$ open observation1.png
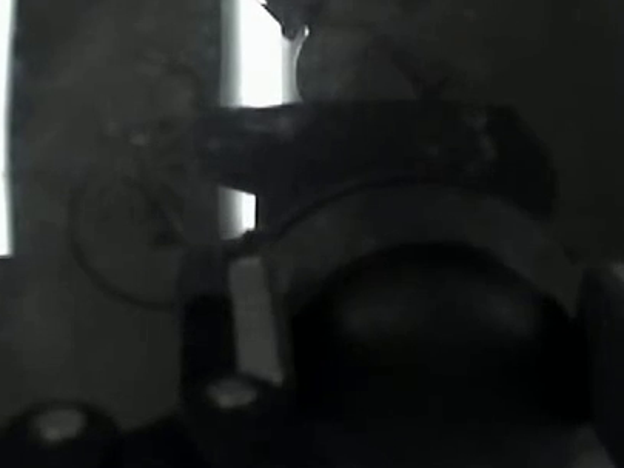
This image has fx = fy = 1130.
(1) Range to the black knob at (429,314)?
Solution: Approximately 16cm.
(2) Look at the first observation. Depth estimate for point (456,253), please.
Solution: Approximately 17cm.
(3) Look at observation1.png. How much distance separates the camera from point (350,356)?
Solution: Approximately 16cm.
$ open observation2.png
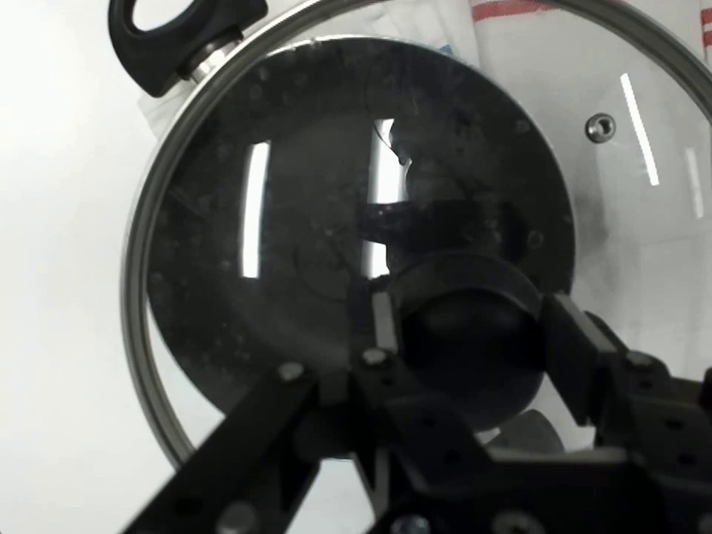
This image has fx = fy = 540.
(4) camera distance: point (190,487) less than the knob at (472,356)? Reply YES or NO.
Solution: YES.
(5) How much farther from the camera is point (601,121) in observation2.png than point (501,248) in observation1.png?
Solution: 21cm.
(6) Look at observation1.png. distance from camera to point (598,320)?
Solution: Approximately 17cm.
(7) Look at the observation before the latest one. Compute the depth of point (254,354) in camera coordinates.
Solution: Approximately 14cm.
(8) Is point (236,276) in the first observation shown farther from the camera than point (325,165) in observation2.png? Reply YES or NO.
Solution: NO.
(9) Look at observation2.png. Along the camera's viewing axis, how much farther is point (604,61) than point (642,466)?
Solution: Approximately 29cm.
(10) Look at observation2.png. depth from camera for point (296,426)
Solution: Approximately 10cm.
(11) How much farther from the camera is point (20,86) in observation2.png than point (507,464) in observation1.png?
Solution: 24cm.
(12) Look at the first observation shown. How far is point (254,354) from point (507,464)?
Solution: Approximately 5cm.
